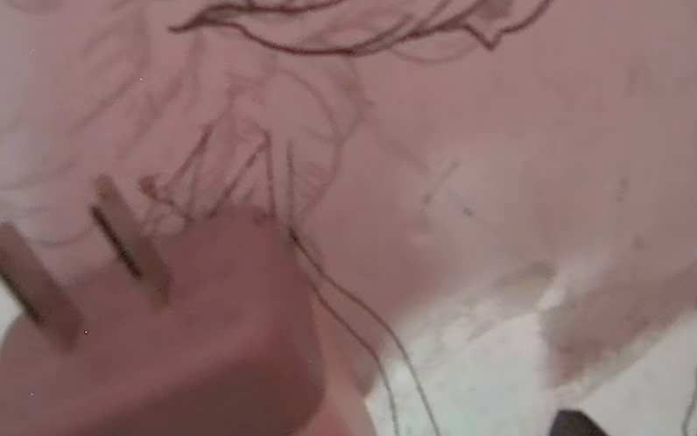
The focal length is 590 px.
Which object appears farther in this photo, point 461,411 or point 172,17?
point 461,411

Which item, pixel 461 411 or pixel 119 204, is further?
pixel 461 411

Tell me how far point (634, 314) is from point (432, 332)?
3.5cm

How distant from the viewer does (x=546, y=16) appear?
0.079 metres

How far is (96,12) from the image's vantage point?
2.66 inches

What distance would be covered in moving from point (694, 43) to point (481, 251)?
4.1cm

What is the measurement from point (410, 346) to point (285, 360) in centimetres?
4.1

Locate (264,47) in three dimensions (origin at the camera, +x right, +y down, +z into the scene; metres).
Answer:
(-0.011, -0.021, 0.074)

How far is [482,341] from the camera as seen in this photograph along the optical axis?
105 millimetres

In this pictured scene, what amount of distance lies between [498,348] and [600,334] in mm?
18

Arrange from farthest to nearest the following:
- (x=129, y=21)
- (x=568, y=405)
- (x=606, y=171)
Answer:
1. (x=568, y=405)
2. (x=606, y=171)
3. (x=129, y=21)

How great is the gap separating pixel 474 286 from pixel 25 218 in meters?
0.068

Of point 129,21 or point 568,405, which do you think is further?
point 568,405

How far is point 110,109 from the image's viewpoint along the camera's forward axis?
74 millimetres

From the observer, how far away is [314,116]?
8.0cm

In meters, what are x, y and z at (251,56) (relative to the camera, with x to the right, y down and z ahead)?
(-0.013, -0.020, 0.074)

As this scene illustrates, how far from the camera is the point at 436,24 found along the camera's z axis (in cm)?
7.7

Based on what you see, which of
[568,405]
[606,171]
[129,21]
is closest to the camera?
[129,21]

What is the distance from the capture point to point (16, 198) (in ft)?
0.255

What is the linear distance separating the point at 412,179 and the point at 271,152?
0.021 meters

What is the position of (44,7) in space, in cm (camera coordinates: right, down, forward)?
(-3.7, -2.4, 6.6)

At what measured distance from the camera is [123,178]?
0.260 ft

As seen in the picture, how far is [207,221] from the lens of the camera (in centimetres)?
8.4
